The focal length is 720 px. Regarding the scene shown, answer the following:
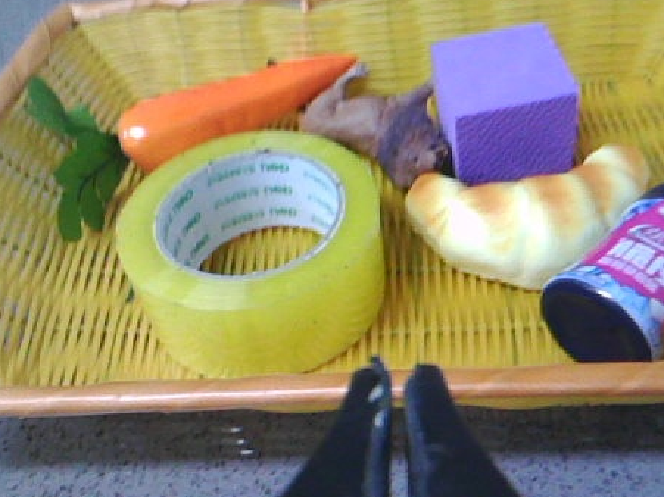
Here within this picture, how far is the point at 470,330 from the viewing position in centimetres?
30.9

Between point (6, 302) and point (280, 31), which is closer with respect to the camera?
point (6, 302)

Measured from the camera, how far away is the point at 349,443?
8.9cm

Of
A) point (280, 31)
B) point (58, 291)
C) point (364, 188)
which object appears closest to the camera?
point (364, 188)

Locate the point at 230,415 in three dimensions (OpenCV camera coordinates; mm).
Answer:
(-41, 69, 305)

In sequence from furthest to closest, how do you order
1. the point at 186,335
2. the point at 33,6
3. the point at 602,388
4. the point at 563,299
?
the point at 33,6, the point at 186,335, the point at 563,299, the point at 602,388

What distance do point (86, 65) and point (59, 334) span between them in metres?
0.181

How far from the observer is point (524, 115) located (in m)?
0.328

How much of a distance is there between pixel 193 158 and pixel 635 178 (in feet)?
0.664

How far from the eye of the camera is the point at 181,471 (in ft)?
0.957

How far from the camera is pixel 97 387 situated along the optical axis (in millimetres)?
239

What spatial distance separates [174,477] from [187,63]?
0.847 ft

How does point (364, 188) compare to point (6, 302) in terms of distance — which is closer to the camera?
point (364, 188)

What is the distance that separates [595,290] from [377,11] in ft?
0.789

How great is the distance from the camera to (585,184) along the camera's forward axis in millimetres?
305

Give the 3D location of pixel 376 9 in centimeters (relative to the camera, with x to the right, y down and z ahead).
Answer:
(2.6, -14.1, 42.1)

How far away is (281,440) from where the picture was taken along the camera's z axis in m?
0.294

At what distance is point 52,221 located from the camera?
377 mm

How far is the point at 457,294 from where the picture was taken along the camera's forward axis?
1.069 ft

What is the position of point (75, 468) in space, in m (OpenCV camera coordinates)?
(-0.100, 0.087, 0.300)

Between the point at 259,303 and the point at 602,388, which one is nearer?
the point at 602,388

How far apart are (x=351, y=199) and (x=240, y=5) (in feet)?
0.617
